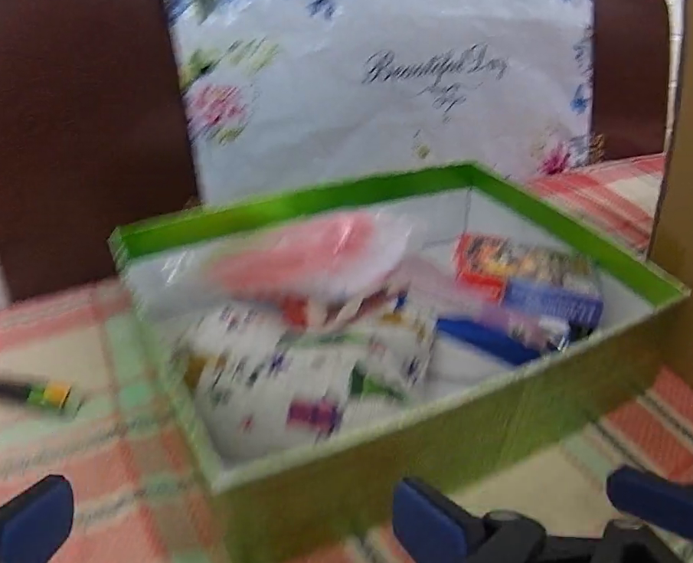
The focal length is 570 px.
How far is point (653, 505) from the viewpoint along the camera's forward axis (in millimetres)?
166

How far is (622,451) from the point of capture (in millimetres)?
276

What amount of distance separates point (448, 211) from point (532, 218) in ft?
0.25

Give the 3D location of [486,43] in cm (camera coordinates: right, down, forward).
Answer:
(14.6, -23.5, 52.0)

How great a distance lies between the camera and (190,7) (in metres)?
0.37

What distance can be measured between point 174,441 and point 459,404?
14.8 centimetres

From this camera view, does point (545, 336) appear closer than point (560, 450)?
No

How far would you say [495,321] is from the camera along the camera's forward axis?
0.30m

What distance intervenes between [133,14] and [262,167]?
0.16 meters

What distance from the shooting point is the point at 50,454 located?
0.853 feet

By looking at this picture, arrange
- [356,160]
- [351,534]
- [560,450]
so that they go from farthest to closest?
1. [356,160]
2. [560,450]
3. [351,534]

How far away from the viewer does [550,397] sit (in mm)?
248

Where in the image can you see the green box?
(399, 455)

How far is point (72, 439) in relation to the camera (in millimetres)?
271

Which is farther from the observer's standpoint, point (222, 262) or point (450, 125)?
point (450, 125)

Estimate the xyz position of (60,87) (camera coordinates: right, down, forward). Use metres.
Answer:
(-0.196, -0.145, 0.355)

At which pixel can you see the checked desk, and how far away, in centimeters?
(93, 470), 25.3 centimeters

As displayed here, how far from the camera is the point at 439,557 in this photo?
4.14 inches

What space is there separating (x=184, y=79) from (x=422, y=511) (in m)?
0.37
